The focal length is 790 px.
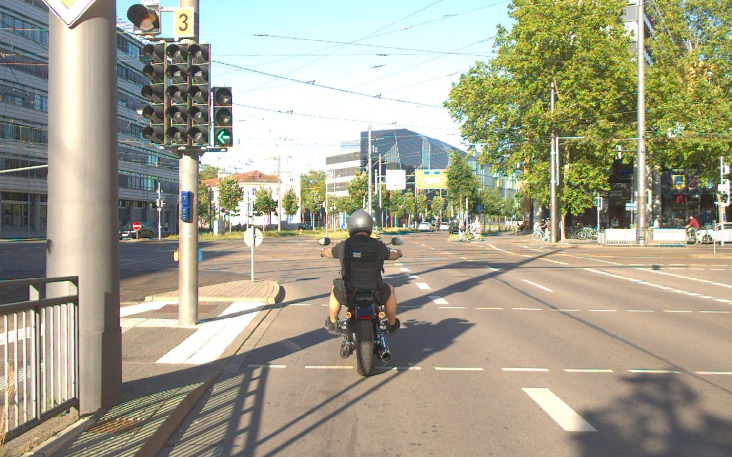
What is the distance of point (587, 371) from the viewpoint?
814cm

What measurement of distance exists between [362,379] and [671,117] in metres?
56.0

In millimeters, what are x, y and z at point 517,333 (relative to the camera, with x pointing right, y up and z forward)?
(2076, -1374, 10839)

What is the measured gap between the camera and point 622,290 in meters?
17.8

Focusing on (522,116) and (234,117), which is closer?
(234,117)

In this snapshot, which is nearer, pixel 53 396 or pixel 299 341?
pixel 53 396

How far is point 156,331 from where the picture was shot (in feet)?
33.7

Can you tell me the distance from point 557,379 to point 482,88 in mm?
54416

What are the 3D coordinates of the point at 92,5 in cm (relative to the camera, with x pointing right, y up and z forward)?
(-201, 157, 577)

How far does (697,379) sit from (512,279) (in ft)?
40.8

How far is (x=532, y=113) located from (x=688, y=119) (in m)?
11.3

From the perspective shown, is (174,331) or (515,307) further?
(515,307)

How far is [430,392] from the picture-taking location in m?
7.15

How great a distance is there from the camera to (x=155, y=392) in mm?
6435

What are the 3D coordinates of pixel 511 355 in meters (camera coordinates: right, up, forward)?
(1.67, -1.39, 9.10)

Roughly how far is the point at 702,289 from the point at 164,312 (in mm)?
12463

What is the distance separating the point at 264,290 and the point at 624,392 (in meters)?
9.14

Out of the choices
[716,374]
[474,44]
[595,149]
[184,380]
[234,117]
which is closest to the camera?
[184,380]

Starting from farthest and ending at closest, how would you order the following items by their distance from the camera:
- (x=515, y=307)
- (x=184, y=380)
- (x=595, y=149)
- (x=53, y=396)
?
(x=595, y=149)
(x=515, y=307)
(x=184, y=380)
(x=53, y=396)

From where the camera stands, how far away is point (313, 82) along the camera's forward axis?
24.3 meters

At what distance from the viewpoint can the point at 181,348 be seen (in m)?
9.17

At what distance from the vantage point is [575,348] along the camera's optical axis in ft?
31.5

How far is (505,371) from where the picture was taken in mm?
8118
